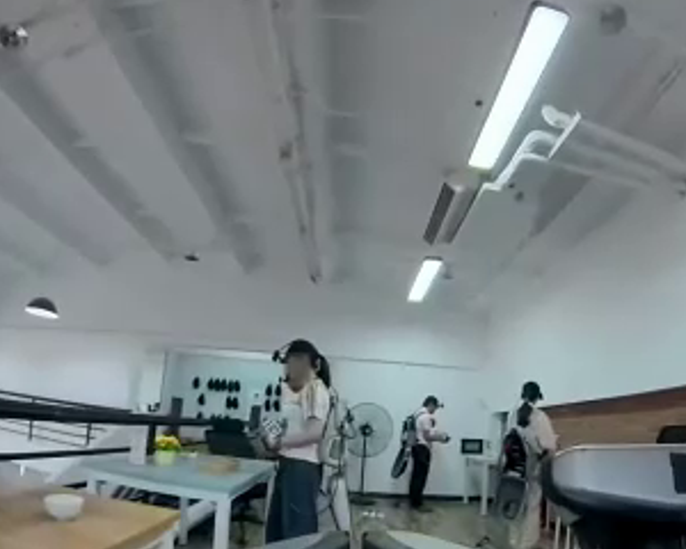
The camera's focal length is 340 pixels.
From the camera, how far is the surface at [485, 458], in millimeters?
4216 millimeters
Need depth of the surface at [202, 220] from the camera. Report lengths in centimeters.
482.4 centimeters
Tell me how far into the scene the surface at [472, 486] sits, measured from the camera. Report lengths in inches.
174.0 inches
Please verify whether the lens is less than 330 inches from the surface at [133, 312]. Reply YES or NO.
YES
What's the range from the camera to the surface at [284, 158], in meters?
3.310 meters
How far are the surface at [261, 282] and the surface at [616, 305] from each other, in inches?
197.3 inches
